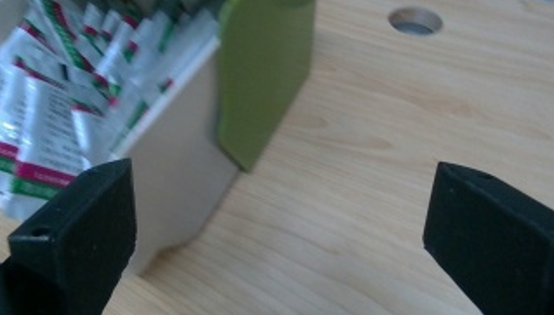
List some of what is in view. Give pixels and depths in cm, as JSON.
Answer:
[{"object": "sachets", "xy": [39, 119], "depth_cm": 15.9}, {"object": "lid", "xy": [263, 51], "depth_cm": 20.8}, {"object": "box wall", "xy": [174, 185], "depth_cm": 17.6}]

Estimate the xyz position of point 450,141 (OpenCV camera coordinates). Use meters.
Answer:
(0.122, -0.011, 0.280)

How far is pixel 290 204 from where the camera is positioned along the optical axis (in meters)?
0.246

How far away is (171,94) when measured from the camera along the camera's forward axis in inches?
5.75

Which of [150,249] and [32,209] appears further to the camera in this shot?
[150,249]

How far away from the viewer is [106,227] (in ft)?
0.248

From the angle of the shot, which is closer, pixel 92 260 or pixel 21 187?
pixel 92 260

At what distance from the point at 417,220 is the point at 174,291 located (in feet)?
0.501

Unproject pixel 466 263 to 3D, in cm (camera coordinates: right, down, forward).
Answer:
(4.1, 2.3, 8.5)

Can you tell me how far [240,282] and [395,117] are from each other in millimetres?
170

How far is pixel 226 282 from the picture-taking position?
0.214 metres

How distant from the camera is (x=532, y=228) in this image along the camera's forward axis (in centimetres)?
6.9

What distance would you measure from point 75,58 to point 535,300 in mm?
217

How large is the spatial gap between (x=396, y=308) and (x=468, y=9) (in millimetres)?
309

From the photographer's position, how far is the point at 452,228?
8.9 cm

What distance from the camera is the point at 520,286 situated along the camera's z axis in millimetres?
72

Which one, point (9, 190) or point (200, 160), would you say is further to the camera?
point (200, 160)

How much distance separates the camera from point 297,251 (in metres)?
0.227
